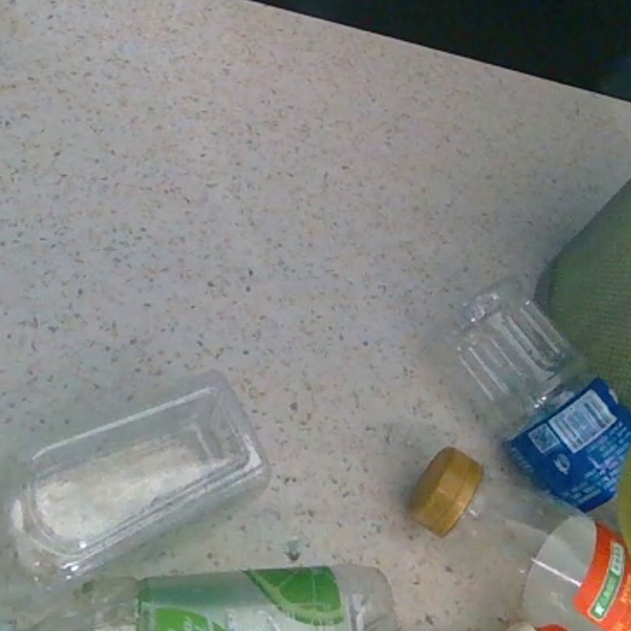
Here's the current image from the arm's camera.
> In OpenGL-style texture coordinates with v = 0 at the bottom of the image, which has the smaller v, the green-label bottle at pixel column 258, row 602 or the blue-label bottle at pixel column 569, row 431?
the green-label bottle
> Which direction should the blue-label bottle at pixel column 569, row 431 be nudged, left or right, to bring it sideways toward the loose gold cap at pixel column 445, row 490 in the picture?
left
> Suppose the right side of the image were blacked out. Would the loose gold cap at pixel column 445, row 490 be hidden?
yes
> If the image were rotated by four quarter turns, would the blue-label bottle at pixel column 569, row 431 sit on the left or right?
right
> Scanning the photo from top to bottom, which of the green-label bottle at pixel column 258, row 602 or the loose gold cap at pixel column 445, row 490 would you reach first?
the loose gold cap
